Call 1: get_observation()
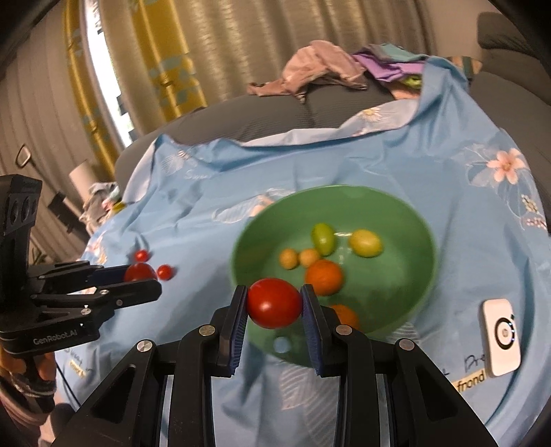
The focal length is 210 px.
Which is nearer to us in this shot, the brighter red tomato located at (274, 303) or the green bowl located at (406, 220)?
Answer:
the brighter red tomato
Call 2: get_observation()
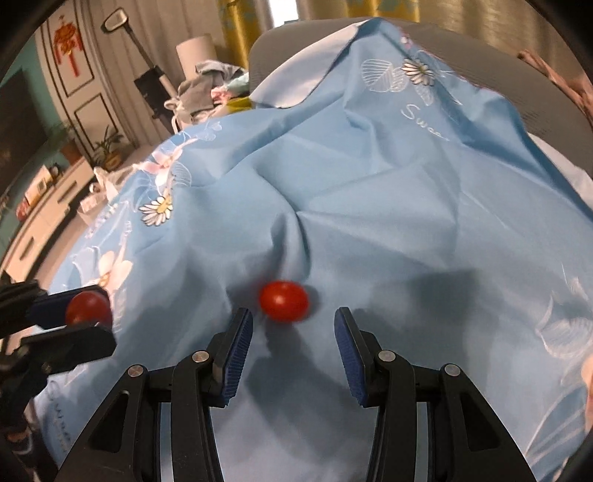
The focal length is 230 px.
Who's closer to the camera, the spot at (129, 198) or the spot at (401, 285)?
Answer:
the spot at (401, 285)
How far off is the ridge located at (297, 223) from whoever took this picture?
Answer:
approximately 14.6 cm
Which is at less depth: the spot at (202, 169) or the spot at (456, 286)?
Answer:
the spot at (456, 286)
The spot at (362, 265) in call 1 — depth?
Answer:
approximately 25.2 cm
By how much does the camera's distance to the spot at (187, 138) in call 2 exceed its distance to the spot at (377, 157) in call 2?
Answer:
approximately 11.5 cm
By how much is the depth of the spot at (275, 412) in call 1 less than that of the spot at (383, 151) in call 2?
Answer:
6.8 cm
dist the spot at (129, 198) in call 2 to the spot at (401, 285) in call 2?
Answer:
approximately 31.3 cm
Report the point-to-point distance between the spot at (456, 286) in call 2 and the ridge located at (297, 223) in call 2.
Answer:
approximately 10.8 cm
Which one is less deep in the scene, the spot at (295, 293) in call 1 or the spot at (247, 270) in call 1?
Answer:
the spot at (295, 293) in call 1
